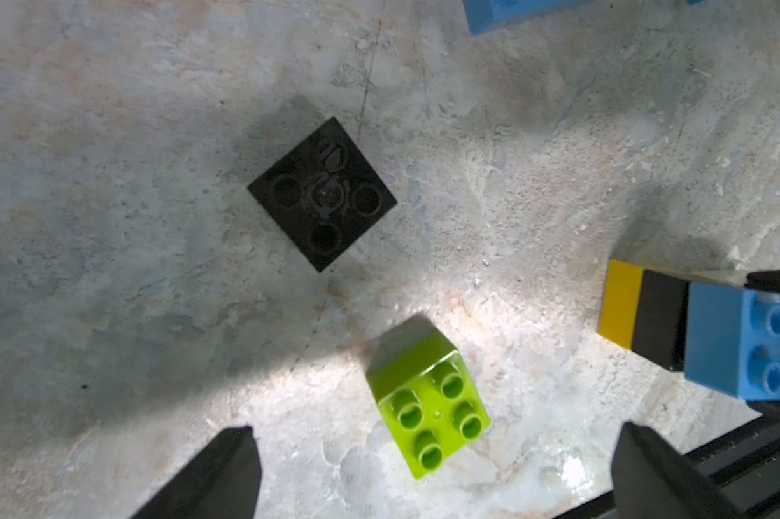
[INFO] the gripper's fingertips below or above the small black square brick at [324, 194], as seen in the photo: below
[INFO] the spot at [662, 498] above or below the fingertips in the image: below
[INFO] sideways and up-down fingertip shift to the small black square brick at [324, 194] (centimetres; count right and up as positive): [-3.2, 3.3]
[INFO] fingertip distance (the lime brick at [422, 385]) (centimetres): 4.9
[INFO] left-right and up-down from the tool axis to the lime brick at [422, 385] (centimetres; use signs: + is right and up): [-0.4, -2.8]
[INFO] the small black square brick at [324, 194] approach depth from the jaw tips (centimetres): 5.2
